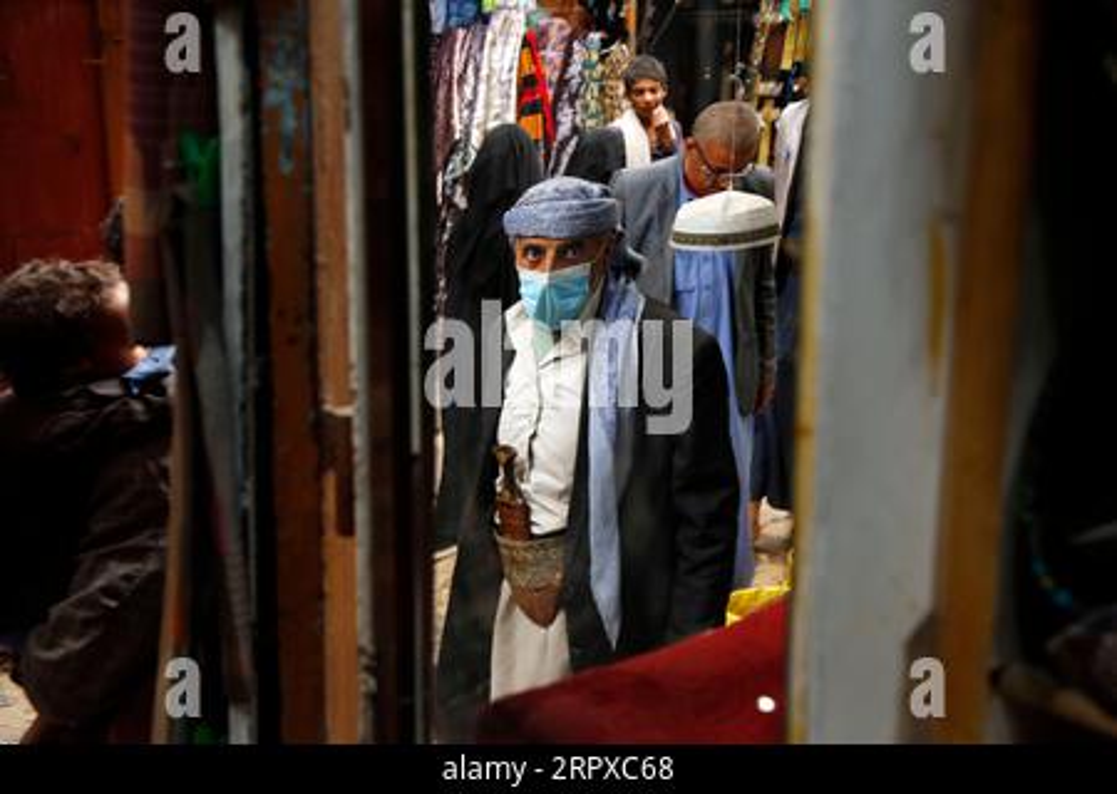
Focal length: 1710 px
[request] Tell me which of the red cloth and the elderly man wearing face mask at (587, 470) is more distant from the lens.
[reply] the elderly man wearing face mask
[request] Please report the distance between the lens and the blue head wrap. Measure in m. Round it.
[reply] around 3.4 m
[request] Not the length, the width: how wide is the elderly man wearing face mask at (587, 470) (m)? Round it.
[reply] around 0.6 m
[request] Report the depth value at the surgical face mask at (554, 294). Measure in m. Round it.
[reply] around 3.5 m
